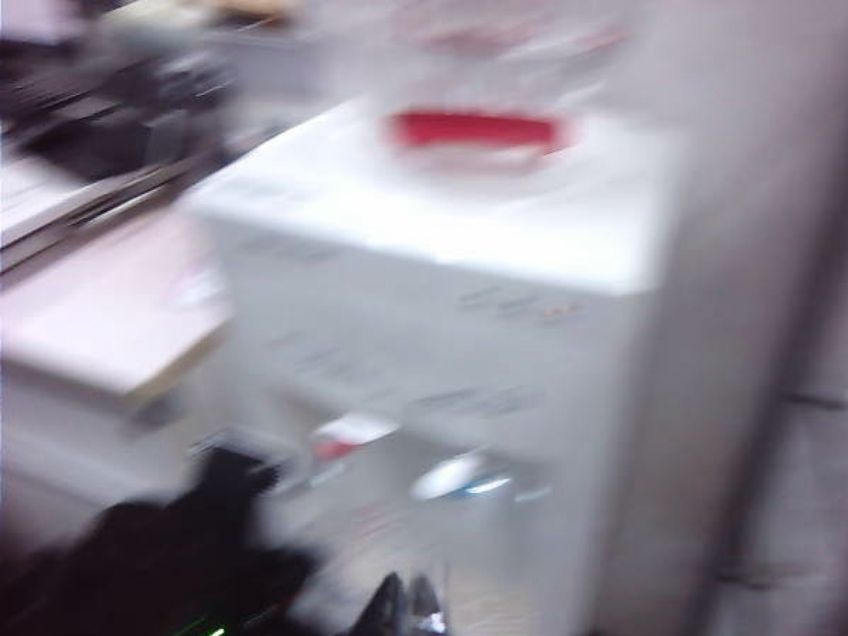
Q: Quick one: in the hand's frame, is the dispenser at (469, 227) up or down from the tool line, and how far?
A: Shift 6.6 cm down.
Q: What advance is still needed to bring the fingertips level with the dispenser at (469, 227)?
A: The dispenser at (469, 227) is 30.9 cm ahead.
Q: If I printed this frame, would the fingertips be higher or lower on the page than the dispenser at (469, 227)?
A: The fingertips are lower in the frame.
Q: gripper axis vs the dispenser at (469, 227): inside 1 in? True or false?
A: false
